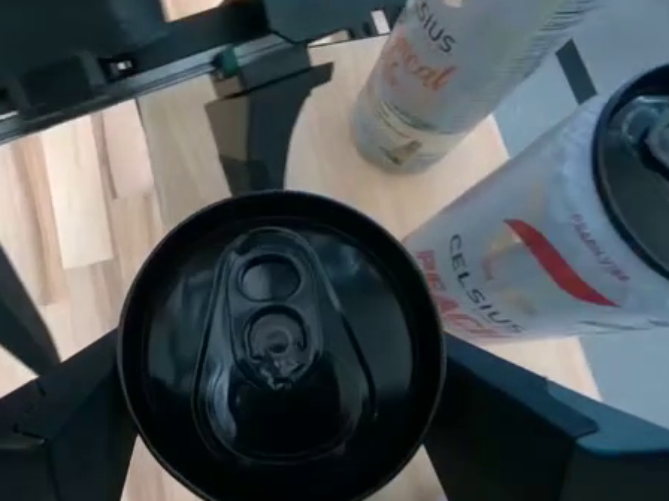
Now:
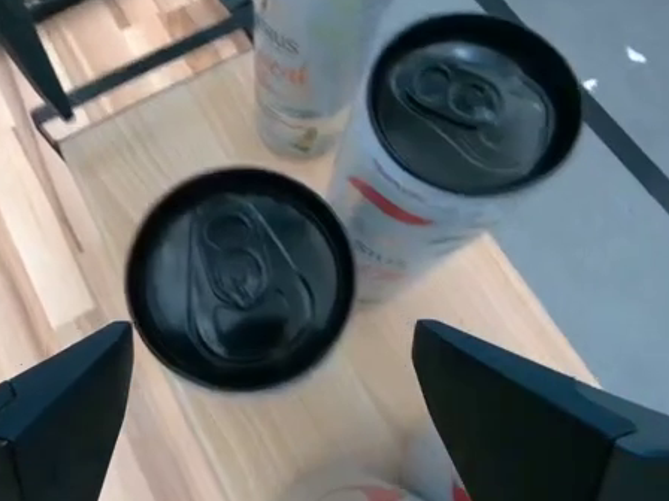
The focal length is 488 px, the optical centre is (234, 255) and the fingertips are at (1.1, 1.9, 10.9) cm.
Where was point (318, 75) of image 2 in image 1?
[459, 85]
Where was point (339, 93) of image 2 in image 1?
[471, 112]
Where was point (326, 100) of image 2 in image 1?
[452, 115]
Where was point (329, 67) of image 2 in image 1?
[476, 80]
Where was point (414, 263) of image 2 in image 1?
[533, 331]
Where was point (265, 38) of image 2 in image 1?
[417, 24]
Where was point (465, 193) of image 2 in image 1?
out of view
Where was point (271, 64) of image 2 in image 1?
[408, 56]
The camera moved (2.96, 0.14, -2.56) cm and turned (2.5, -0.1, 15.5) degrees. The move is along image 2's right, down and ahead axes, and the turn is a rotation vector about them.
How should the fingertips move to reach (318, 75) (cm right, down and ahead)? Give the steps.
Match in image 1: (459, 85)
Lens distortion: small
Without the rotation = (459, 85) rotated by (-2.5, 0.1, -15.5) degrees = (406, 55)
Disparity in x = 406 − 318 = 88 px
Pixels from centre = 406 − 234 = 172 px
Depth = (focal length × move right − pixels from centre × move ahead) ÷ disparity = (488 × 2.96 − 172 × (-2.56)) ÷ 88 = (1444.48 − (-440.32)) ÷ 88 = 1884.8 ÷ 88 = 21.4 cm
Right of the camera = (x − centre x) × depth ÷ focal length = (318 − 234) × 21.4 ÷ 488 = 3.7 cm
Down from the camera = (y − centre y) × depth ÷ focal length = (75 − 255) × 21.4 ÷ 488 = -7.9 cm
Offset = (right, down, depth) − fingertips = (3.7, -7.9, 21.4) − (1.1, 1.9, 10.9) = (2.6, -9.8, 10.5) cm
Between the fingers? no
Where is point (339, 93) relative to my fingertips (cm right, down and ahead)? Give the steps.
Match in image 1: (471, 112)
Lens distortion: small
Without the rotation = (471, 112) rotated by (-2.5, 0.1, -15.5) degrees = (425, 77)
Disparity in x = 425 − 339 = 86 px
Pixels from centre = 425 − 234 = 191 px
Depth = (focal length × move right − pixels from centre × move ahead) ÷ disparity = (488 × 2.96 − 191 × (-2.56)) ÷ 86 = (1444.48 − (-488.96)) ÷ 86 = 1933.44 ÷ 86 = 22.5 cm
Right of the camera = (x − centre x) × depth ÷ focal length = (339 − 234) × 22.5 ÷ 488 = 4.8 cm
Down from the camera = (y − centre y) × depth ÷ focal length = (93 − 255) × 22.5 ÷ 488 = -7.5 cm
Offset = (right, down, depth) − fingertips = (4.8, -7.5, 22.5) − (1.1, 1.9, 10.9) = (3.7, -9.4, 11.6) cm
Between the fingers? no
